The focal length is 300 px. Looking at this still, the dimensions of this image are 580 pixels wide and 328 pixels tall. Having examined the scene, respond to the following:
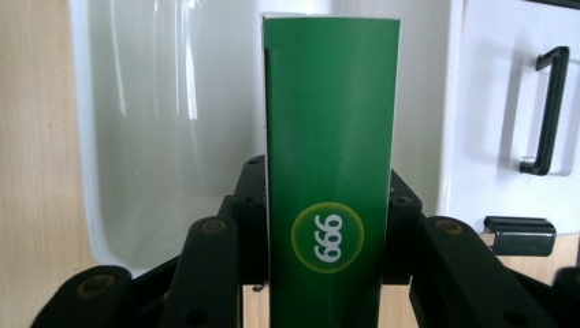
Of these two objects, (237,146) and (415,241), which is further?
(237,146)

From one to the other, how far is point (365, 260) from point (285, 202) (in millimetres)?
25

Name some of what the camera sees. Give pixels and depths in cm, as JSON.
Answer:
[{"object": "green box", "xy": [331, 170], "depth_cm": 6.8}]

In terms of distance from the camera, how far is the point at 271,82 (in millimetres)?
64

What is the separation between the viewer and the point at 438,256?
6.4 cm

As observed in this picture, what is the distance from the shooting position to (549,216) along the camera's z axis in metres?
0.285

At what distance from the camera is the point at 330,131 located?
0.066 meters

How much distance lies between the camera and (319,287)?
7.4cm

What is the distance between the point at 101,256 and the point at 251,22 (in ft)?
0.673

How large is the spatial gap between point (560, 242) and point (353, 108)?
399 mm

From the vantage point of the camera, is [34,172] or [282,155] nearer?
[282,155]

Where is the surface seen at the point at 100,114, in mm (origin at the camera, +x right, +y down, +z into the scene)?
(-84, -22, 132)

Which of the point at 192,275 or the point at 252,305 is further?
the point at 252,305

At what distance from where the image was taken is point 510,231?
0.271 m

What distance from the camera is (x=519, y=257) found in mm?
321

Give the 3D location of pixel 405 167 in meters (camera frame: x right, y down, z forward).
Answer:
(0.112, 0.004, 0.287)

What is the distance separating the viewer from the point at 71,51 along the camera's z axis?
0.778 feet

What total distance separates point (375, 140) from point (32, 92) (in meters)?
0.287
